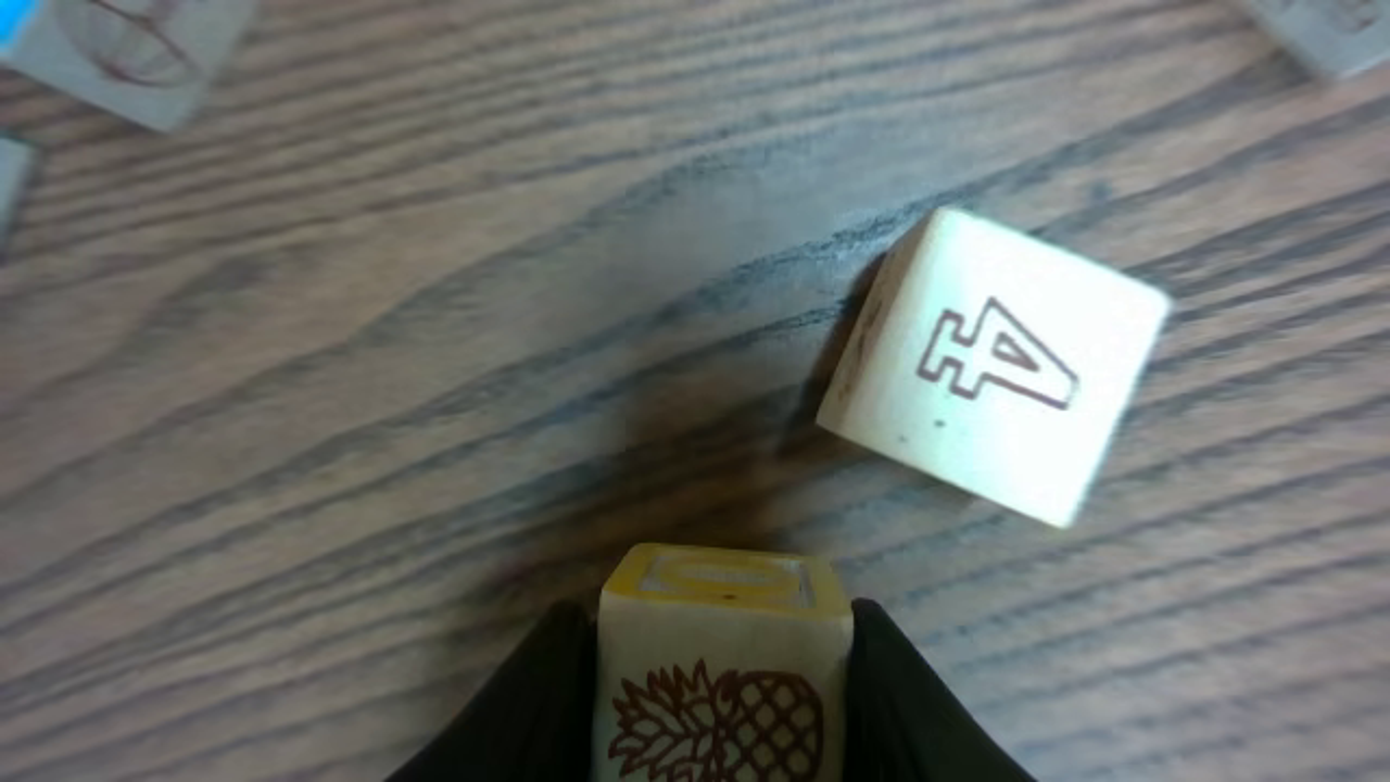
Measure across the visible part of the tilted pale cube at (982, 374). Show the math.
True size ≈ 3.0 cm
Opposite edges: (937, 477), (1042, 241)
Size in pixels = √((1042 − 937)² + (477 − 241)²) = 258 px
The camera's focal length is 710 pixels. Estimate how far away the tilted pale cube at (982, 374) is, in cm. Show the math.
Distance from the camera = focal length × true size / size in pixels = 710 × 3.0 / 258 = 8.3 cm
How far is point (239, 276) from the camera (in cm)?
12.0
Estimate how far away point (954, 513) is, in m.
0.112
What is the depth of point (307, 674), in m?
0.120
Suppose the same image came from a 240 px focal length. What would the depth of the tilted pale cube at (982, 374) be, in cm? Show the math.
Distance from the camera = focal length × true size / size in pixels = 240 × 3.0 / 258 = 2.8 cm
